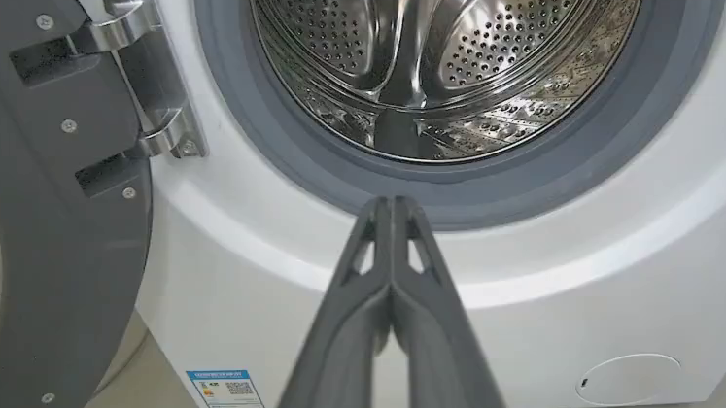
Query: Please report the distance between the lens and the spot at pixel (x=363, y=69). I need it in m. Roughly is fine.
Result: 0.70 m
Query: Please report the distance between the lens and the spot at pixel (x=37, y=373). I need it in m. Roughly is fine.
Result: 0.32 m
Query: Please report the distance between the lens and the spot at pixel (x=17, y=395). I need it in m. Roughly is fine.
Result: 0.32 m
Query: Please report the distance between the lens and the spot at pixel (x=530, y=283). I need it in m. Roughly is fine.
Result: 0.43 m
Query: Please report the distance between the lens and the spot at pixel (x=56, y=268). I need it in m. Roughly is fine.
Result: 0.31 m
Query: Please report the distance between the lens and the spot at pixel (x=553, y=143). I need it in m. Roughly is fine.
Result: 0.40 m
